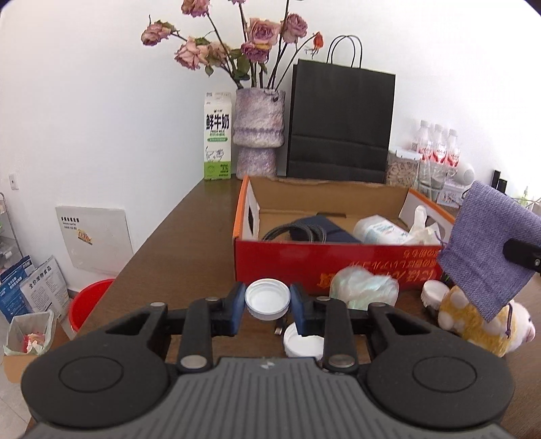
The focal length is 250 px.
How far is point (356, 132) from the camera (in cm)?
57.4
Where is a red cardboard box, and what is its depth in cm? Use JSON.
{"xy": [325, 262], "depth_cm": 24.8}
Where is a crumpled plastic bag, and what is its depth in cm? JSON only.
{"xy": [363, 287], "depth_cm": 20.8}
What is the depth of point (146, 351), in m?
0.059
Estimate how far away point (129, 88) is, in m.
0.634
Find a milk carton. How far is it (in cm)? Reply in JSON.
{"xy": [218, 147], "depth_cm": 62.4}
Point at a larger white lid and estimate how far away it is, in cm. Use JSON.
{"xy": [303, 343], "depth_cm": 19.9}
